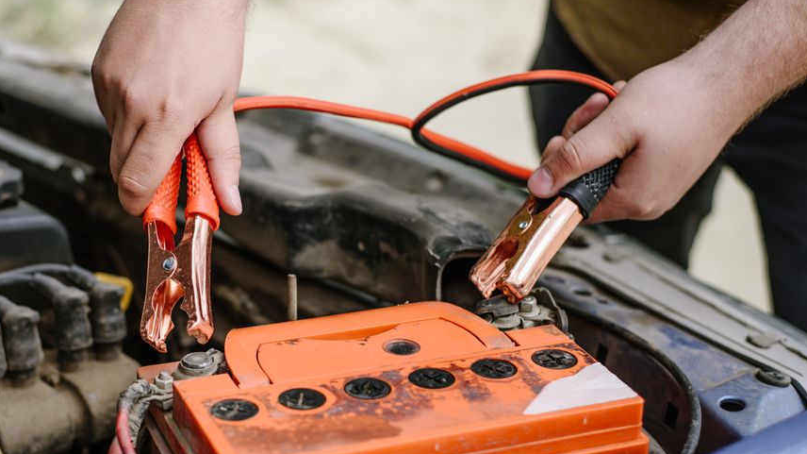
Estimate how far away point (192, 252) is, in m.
0.936
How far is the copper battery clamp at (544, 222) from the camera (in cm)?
97.4
